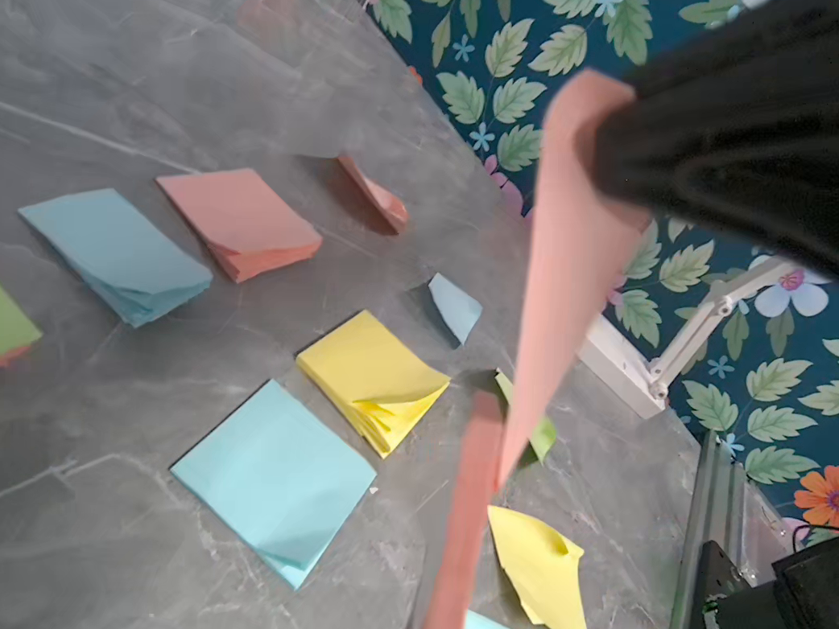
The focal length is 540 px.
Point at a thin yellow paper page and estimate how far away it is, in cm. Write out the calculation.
Position in the image: (363, 367)
Edge pixels: (331, 333), (419, 421)
Size in the image = √((419 − 331)² + (421 − 333)²) = 124 px
Physical size ≈ 7.9 cm
Depth = focal length × physical size ÷ size in the image = 540 × 7.9 ÷ 124 = 34.4 cm
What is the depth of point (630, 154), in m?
0.086
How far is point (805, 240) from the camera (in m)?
0.087
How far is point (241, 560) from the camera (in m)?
0.241
